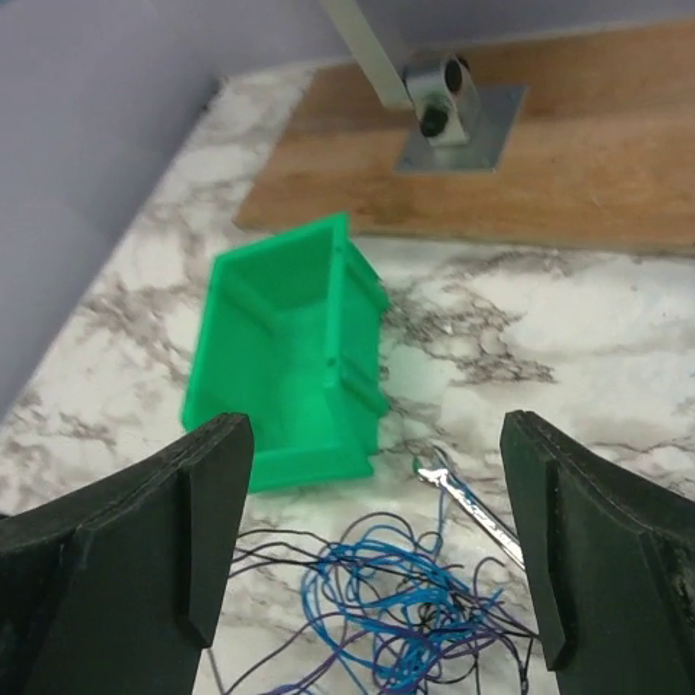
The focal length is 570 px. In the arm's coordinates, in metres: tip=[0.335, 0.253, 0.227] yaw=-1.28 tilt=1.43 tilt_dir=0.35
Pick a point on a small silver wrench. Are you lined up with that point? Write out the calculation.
Small silver wrench: at (439, 474)
Where the gripper would land if lowered straight down: (544, 569)
Gap right in the picture ≈ -0.058 m
Gap up in the picture ≈ 0.063 m
Picture right, in the arm's axes = (cos(yaw), sin(yaw)) = (cos(-1.28), sin(-1.28)) = (0.287, -0.958)
Picture up, in the arm's axes = (-sin(yaw), cos(yaw)) = (0.958, 0.287)
Move = gap right × picture right + gap up × picture up = -0.058 × (0.287, -0.958) + 0.063 × (0.958, 0.287) = (0.044, 0.074) m
Target = tip + move = (0.335, 0.253) + (0.044, 0.074) = (0.379, 0.327) m
Distance to move = √(0.044² + 0.074²) = 0.086 m
Lined up (within 0.02 m)? 0.086 ≥ 0.02, so no
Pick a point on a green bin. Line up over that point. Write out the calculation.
Green bin: at (297, 303)
Where the gripper would land if lowered straight down: (544, 569)
Gap right in the picture ≈ -0.176 m
Gap up in the picture ≈ 0.228 m
Picture right, in the arm's axes = (cos(yaw), sin(yaw)) = (cos(-1.28), sin(-1.28)) = (0.287, -0.958)
Picture up, in the arm's axes = (-sin(yaw), cos(yaw)) = (0.958, 0.287)
Move = gap right × picture right + gap up × picture up = -0.176 × (0.287, -0.958) + 0.228 × (0.958, 0.287) = (0.168, 0.234) m
Target = tip + move = (0.335, 0.253) + (0.168, 0.234) = (0.503, 0.487) m
Distance to move = √(0.168² + 0.234²) = 0.288 m
Lined up before the move (within 0.02 m)? 0.288 ≥ 0.02, so no
